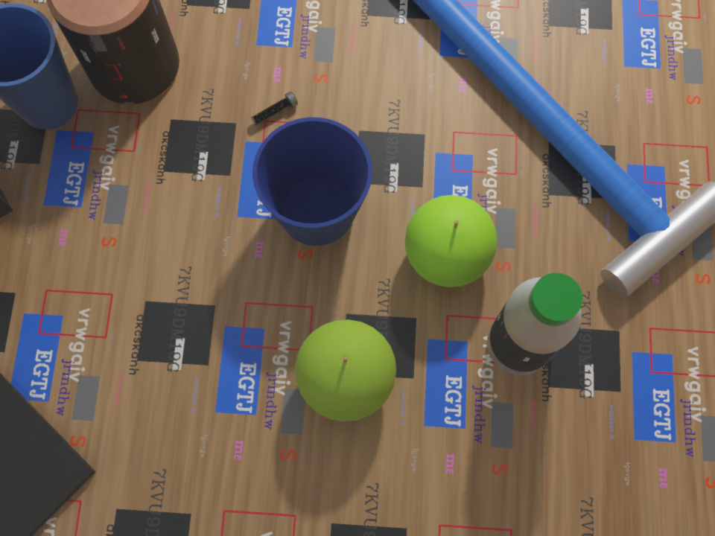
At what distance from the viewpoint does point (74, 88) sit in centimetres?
70.3

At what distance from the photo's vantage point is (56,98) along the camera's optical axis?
0.667m

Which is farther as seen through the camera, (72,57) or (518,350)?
(72,57)

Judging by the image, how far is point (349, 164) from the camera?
0.653 metres

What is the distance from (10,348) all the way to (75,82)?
0.724 ft

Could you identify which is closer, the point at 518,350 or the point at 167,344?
the point at 518,350

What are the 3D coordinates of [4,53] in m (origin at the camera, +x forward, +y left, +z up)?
(0.672, 0.267, 0.162)

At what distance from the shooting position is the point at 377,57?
28.57 inches

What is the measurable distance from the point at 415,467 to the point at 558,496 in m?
0.102

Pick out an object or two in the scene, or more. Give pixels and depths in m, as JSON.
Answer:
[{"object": "bolt", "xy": [275, 108], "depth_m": 0.703}]

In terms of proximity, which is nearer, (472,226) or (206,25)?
(472,226)

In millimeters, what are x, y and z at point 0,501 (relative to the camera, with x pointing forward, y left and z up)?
(612, 246, -161)

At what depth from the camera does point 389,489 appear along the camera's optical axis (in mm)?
624

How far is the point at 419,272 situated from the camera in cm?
64.0

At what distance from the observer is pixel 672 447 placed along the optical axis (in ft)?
2.077

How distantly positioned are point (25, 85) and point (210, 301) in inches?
7.91

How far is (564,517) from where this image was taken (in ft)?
2.030

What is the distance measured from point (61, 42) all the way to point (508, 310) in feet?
1.416
